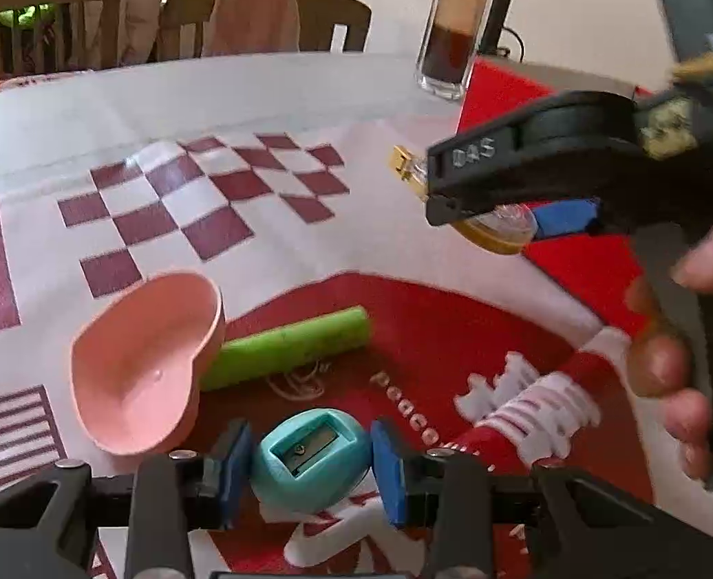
### Find a green stick and give the pixel. Don't guess: give "missing" if it isn't shown.
(288, 346)

### Point to the pink scoop. Don't guess: give "missing" if it isn't shown.
(144, 357)

### In this photo, does the spot at (206, 520) lie less than 21 centimetres from the point the shot was taken from? True or false?
true

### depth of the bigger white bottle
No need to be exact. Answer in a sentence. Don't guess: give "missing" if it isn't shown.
missing

